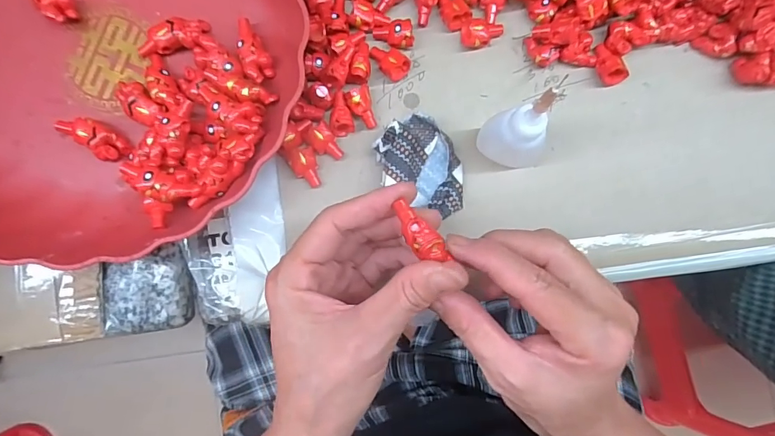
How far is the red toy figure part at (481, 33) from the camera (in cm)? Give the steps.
Edge pixels: (460, 32), (503, 32)
Physical size ≈ 2.7 cm
Apparent size = 503 - 460 = 43 px
Focal length ≈ 450 px
Depth = focal length · physical size / apparent size = 450 · 2.7 / 43 = 28.3 cm
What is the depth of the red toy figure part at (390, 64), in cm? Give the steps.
Edge pixels: (373, 46), (404, 78)
Physical size ≈ 2.8 cm
Apparent size = √((404 - 373)² + (78 - 46)²) = 45 px
Depth = focal length · physical size / apparent size = 450 · 2.8 / 45 = 28.0 cm
